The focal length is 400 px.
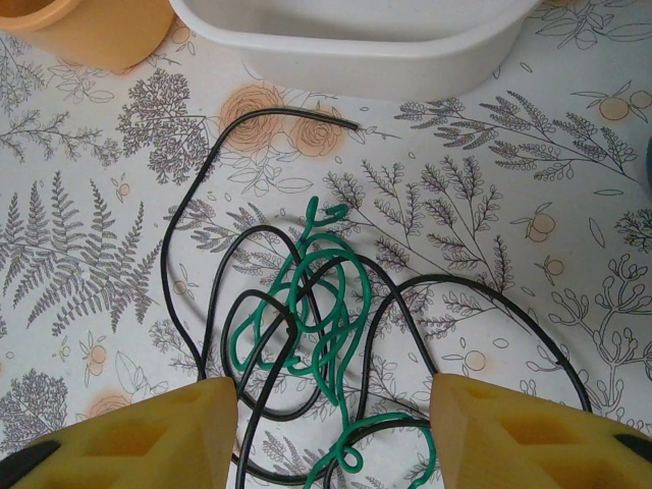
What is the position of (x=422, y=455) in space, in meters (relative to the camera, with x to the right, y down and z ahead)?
(0.043, 0.097, 0.181)

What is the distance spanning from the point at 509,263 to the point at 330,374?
0.318 feet

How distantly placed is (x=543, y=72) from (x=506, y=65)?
0.017 metres

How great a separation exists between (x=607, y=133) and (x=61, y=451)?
218 millimetres

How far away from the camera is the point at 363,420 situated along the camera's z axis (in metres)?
0.177

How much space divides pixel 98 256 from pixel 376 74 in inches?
7.67

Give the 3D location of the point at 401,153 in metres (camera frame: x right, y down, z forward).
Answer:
(0.037, -0.046, 0.200)

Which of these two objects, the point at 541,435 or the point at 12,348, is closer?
the point at 541,435

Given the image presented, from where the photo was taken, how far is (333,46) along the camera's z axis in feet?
0.475

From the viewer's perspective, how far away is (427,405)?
0.600ft

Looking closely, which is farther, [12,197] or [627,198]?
[12,197]

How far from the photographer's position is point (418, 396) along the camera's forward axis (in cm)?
18.4

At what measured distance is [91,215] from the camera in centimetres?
24.7

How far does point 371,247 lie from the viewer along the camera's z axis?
199mm

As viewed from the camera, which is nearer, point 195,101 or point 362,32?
point 362,32

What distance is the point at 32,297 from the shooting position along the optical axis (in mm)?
252

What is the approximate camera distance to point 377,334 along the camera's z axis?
0.633 ft

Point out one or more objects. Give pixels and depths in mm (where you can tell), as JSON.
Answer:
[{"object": "white tub", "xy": [357, 61], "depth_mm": 150}, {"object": "green cable", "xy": [341, 295]}]
